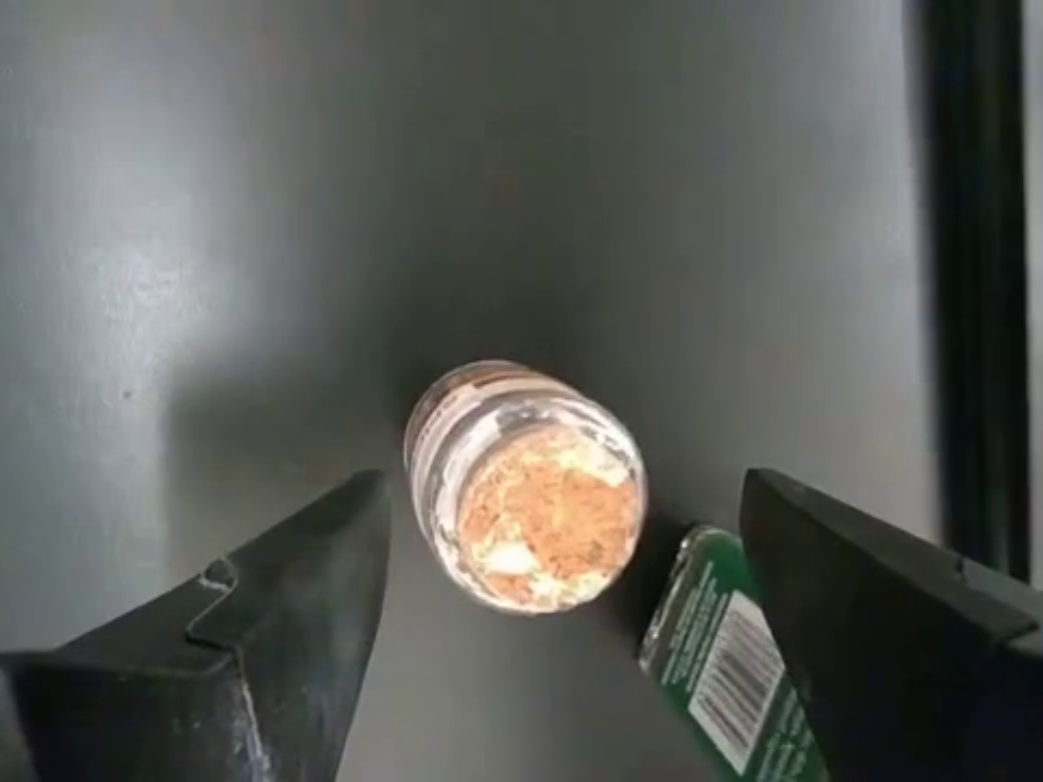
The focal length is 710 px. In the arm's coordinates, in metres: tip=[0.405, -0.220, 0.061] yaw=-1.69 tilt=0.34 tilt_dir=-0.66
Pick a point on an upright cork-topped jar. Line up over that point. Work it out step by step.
Upright cork-topped jar: at (524, 487)
Spot straight below the gripper: (568, 496)
Error right in the picture ≈ -0.007 m
Error up in the picture ≈ 0.001 m
Picture right, in the arm's axes = (cos(yaw), sin(yaw)) = (cos(-1.69), sin(-1.69)) = (-0.119, -0.993)
Picture up, in the arm's axes = (-sin(yaw), cos(yaw)) = (0.993, -0.119)
Move = error right × picture right + error up × picture up = -0.007 × (-0.119, -0.993) + 0.001 × (0.993, -0.119) = (0.002, 0.007) m
Target = tip + move = (0.405, -0.220) + (0.002, 0.007) = (0.407, -0.213) m
Distance to move = √(0.002² + 0.007²) = 0.007 m
Lined up before the move (within 0.02 m)? 0.007 < 0.02, so yes
